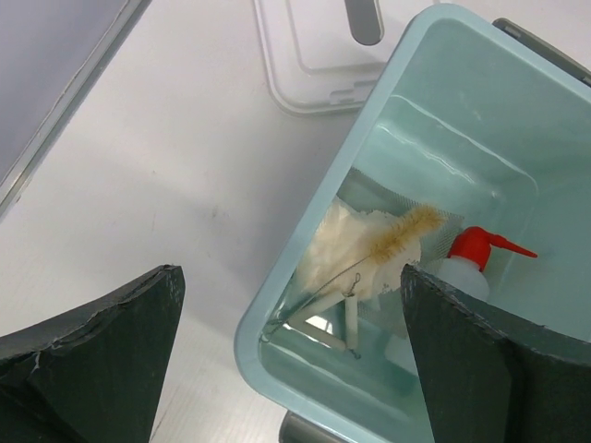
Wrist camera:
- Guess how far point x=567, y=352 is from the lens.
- 0.071 metres
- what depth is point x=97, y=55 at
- 0.396 metres
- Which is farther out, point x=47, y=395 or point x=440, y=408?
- point x=440, y=408
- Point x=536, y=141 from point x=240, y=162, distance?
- 0.268 metres
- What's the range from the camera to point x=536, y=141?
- 0.347 metres
